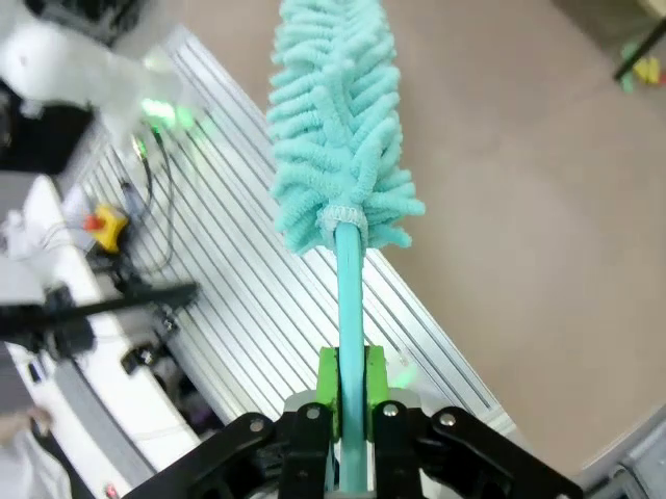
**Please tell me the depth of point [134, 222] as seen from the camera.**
74.2 centimeters, roughly.

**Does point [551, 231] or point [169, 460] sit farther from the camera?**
My answer is point [169, 460].

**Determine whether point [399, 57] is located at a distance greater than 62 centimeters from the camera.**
No.

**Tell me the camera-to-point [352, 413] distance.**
Its depth is about 12.3 centimeters.

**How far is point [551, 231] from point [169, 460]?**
It comes to 79.7 centimeters.

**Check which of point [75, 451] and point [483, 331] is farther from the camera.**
Point [75, 451] lies farther out.

